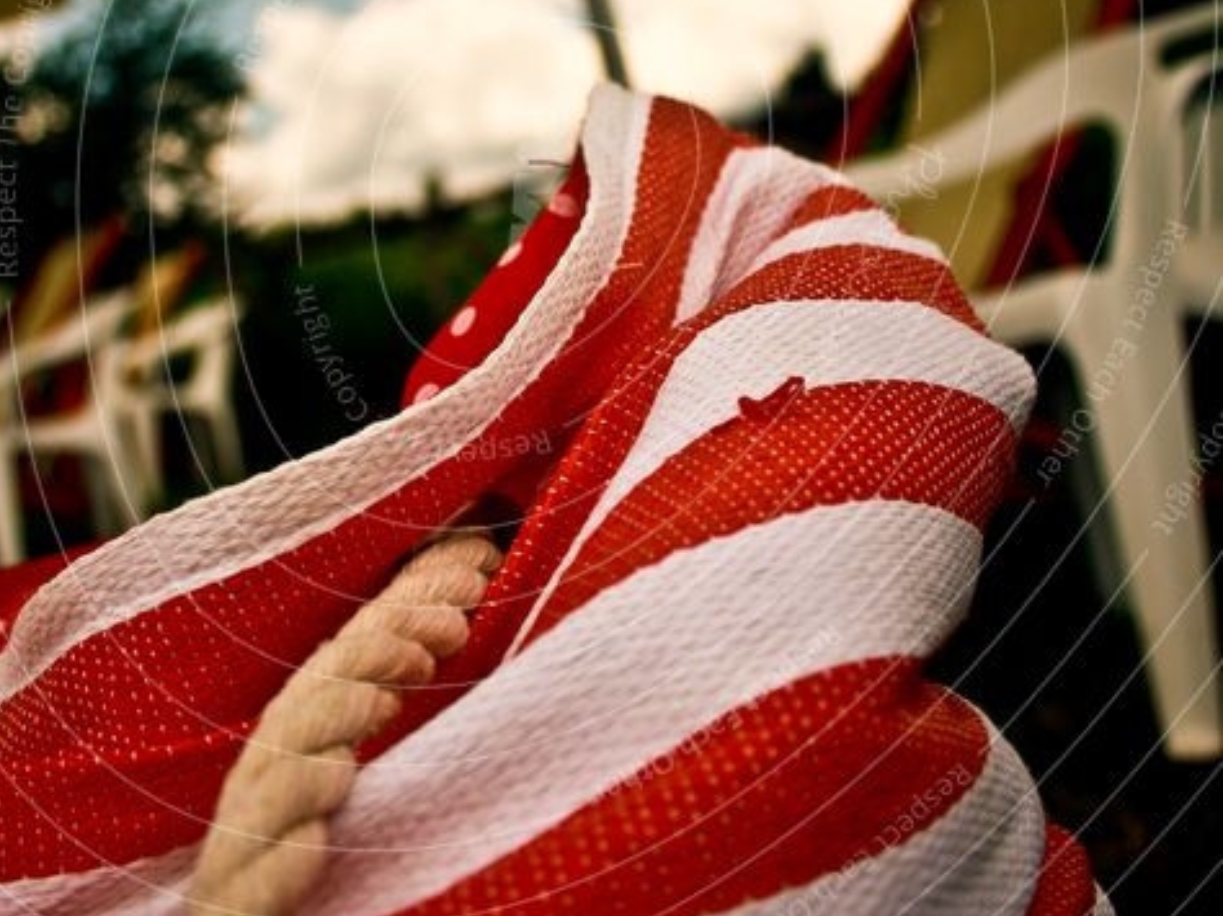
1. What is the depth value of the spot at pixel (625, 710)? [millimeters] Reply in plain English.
The spot at pixel (625, 710) sits 570 mm from the camera.
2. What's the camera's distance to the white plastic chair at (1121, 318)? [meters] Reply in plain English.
From the viewpoint of this photo, the white plastic chair at (1121, 318) is 1.349 m away.
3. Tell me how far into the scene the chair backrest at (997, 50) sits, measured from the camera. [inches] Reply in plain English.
In camera coordinates, the chair backrest at (997, 50) has a depth of 76.1 in.
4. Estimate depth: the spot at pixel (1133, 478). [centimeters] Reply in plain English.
From the lens, the spot at pixel (1133, 478) is about 133.3 cm away.
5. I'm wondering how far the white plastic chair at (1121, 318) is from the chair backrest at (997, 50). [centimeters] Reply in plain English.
Straight-line distance, the chair backrest at (997, 50) to the white plastic chair at (1121, 318): 65.0 cm.
